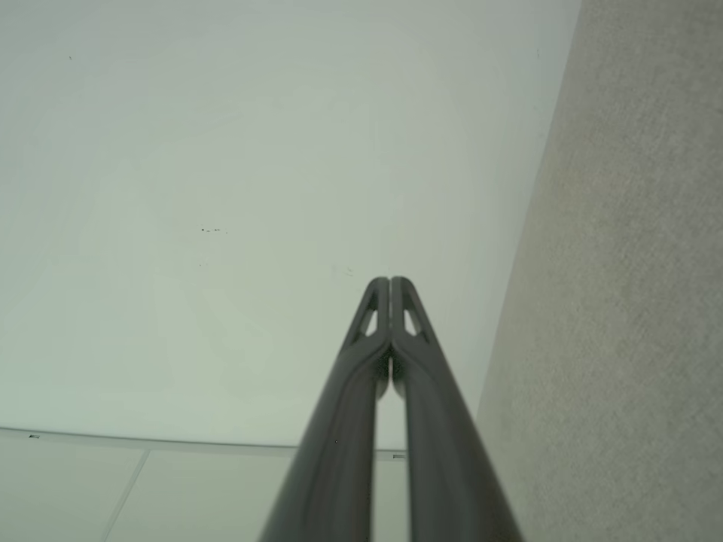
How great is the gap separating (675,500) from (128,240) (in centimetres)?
79.5

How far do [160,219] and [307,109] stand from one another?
32.8cm

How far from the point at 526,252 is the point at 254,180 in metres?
0.45

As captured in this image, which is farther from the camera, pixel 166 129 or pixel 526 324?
pixel 166 129

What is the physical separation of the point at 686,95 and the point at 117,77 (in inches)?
26.59

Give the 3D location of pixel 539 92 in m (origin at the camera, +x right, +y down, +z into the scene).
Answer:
(0.247, -0.249, 0.489)

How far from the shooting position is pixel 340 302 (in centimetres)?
76.4

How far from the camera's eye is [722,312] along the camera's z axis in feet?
0.46

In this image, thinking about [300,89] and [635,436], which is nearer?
[635,436]

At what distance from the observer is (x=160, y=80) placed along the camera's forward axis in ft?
1.80

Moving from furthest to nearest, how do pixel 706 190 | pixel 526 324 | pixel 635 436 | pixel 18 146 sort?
pixel 18 146 > pixel 526 324 > pixel 635 436 > pixel 706 190

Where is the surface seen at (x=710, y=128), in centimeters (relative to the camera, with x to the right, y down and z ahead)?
(15.2, -6.2, 14.5)

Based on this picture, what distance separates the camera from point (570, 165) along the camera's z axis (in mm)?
276

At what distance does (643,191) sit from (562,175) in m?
0.11

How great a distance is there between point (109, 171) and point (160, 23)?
25.3cm

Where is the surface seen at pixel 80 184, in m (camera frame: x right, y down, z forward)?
(-0.471, -0.147, 0.639)

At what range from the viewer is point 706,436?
14.7cm

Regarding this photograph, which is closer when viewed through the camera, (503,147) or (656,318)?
(656,318)

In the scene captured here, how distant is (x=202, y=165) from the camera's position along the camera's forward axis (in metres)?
0.62

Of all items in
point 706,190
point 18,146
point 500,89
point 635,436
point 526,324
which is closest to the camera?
point 706,190

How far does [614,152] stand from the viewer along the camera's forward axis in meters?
0.22

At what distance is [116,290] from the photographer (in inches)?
29.50

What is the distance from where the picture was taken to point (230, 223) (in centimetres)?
66.6
